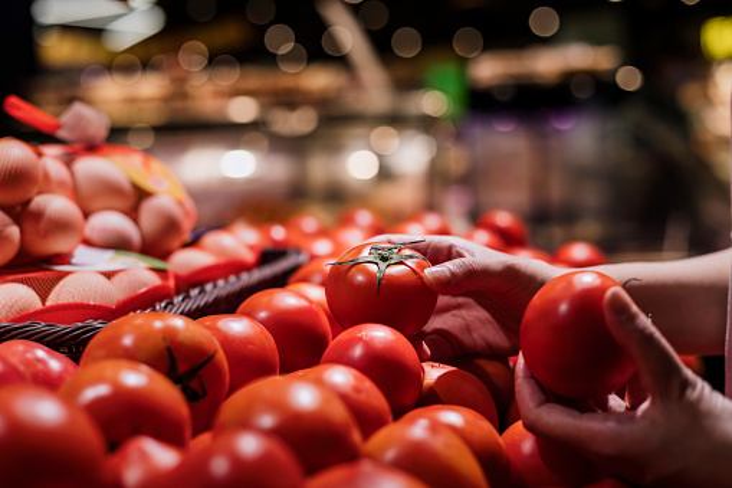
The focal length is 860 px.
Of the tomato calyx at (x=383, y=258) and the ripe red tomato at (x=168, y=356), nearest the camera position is the ripe red tomato.
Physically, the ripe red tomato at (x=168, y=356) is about 2.8 inches in length.
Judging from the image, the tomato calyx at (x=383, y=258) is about 2.5 inches long.
